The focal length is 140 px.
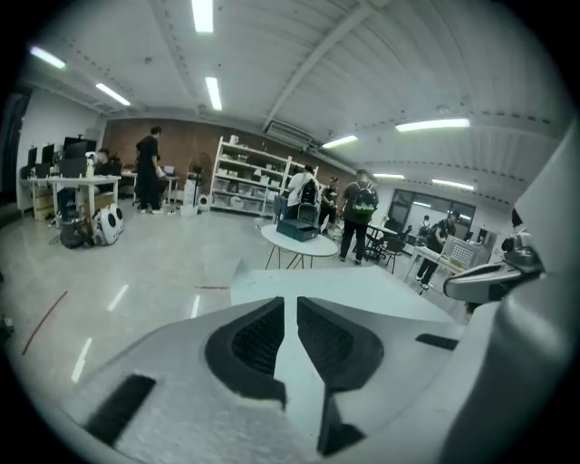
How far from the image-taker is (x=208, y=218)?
2.821m

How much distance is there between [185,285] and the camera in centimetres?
98.8

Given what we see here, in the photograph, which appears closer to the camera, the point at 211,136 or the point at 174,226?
the point at 174,226

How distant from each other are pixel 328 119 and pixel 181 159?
164.48 inches

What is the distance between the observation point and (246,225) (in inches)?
121.70

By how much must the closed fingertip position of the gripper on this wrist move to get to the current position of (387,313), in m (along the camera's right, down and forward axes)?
(0.300, 0.207, 0.228)

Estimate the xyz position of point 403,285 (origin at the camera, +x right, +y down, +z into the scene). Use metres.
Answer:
(0.530, 0.258, 0.502)

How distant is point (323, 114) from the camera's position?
2.475 metres

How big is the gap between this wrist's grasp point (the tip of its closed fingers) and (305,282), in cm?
34.4

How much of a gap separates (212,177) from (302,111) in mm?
2781

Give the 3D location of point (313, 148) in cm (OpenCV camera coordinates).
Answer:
(78.2, -274.8, 412.4)

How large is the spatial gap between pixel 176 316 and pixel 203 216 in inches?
107.26

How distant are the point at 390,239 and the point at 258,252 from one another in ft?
7.861

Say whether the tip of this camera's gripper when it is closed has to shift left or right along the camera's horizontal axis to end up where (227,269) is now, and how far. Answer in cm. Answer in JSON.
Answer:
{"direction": "left", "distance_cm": 68.5}

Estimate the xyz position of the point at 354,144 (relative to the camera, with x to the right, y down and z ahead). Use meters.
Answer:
(1.926, -2.548, 3.433)

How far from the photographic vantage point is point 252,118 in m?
3.185

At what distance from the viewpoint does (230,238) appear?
2.187m

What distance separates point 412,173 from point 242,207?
5.583 meters

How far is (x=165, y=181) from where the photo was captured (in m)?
2.765

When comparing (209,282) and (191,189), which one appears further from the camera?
(191,189)

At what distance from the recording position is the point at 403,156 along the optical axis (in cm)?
287.7

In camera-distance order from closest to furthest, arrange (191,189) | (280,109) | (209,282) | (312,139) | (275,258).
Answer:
(209,282)
(275,258)
(280,109)
(191,189)
(312,139)

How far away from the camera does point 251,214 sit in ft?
13.767

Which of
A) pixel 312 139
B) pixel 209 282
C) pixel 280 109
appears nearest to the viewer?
pixel 209 282

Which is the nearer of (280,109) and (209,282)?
(209,282)

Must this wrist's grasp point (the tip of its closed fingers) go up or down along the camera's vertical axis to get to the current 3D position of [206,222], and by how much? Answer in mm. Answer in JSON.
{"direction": "up", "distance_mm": 221}

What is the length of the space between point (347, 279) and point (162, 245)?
6.764ft
